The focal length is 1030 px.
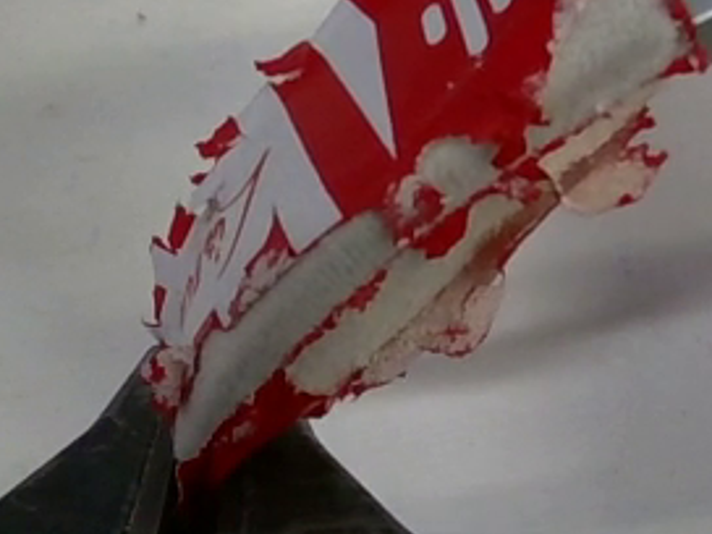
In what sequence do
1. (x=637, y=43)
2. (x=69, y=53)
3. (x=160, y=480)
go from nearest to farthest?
(x=637, y=43) → (x=160, y=480) → (x=69, y=53)

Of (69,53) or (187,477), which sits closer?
(187,477)

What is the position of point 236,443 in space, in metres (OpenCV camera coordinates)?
(-0.011, 0.016, 0.094)

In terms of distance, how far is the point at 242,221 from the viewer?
9.0 centimetres

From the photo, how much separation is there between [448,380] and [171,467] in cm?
18.4

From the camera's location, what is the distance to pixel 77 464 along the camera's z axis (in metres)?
0.098

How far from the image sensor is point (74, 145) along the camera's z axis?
249 mm

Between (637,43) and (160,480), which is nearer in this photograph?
(637,43)

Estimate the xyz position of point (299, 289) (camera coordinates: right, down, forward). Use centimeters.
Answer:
(-0.5, 0.2, 8.1)

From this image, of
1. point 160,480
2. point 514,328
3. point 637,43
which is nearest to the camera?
point 637,43

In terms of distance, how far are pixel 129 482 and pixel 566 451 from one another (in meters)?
0.213

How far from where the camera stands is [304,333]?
0.083 m

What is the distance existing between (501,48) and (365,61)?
1.4cm

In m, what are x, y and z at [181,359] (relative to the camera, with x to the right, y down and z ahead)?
(-0.017, 0.009, 0.098)

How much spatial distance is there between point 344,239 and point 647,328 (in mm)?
220

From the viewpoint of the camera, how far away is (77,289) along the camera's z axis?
259 mm

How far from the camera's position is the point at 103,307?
26.1cm

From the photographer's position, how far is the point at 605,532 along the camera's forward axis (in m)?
0.297

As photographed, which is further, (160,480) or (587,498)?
(587,498)

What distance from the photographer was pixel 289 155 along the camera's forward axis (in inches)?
3.36

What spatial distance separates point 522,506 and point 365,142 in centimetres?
23.1

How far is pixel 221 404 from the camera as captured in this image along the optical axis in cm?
9.0

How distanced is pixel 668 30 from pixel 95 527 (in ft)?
0.186
